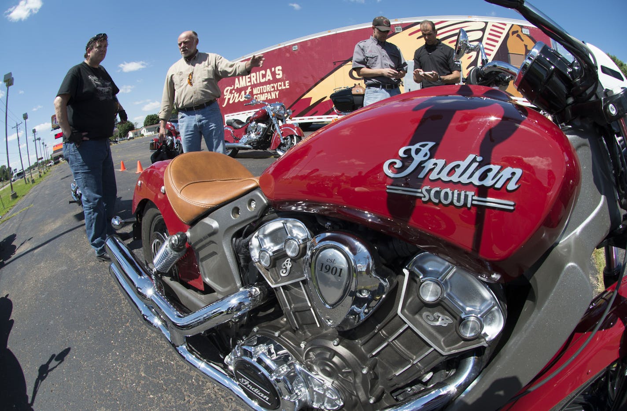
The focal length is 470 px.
- How much length does the red fuel tank at (440, 176) have? Round it. Write numbers in words.
- Twenty-four inches
- How wide does the chrome engine cover at (449, 306) measure? Round it. Write numbers in words.
- Six inches
- How much is the width of the chrome headlight housing at (545, 79)? Round it. Write numbers in words.
- Six inches
- Would the red fuel tank at (440, 176) go between two walls 20 inches apart? Yes or no?
- Yes
